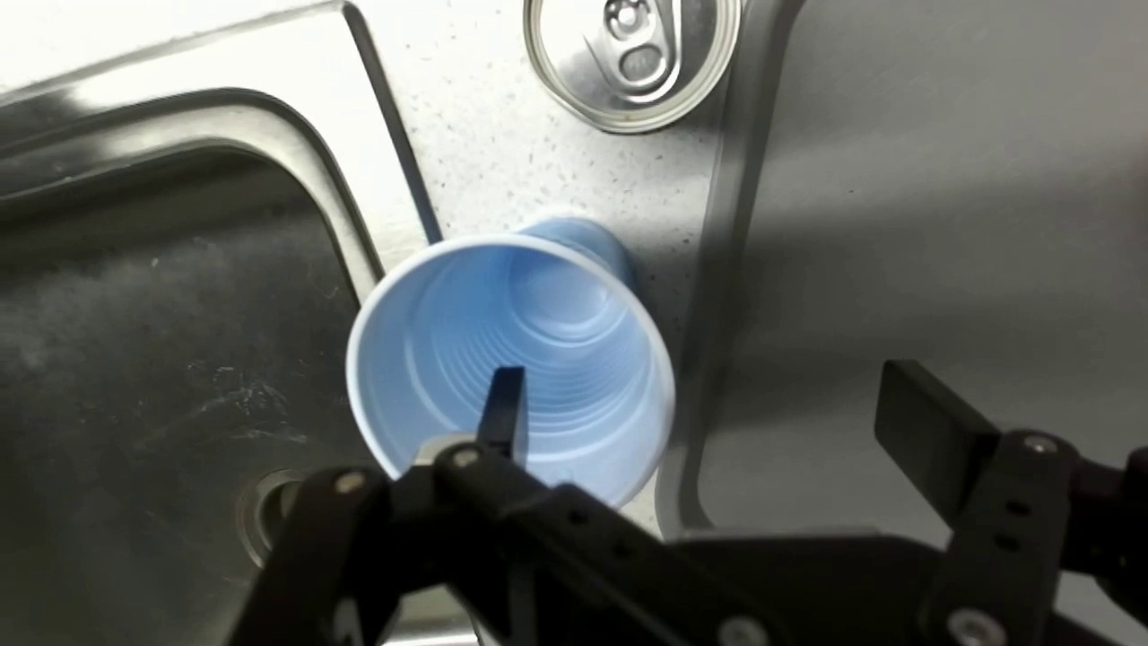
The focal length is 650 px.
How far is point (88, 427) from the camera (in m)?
0.504
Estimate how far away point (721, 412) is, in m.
0.303
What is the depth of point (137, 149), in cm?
29.8
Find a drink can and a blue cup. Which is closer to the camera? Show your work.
Drink can: pixel (583, 81), depth ~ 16.6 cm
Blue cup: pixel (574, 377), depth ~ 27.1 cm
Depths: 16.6 < 27.1
Closer: drink can
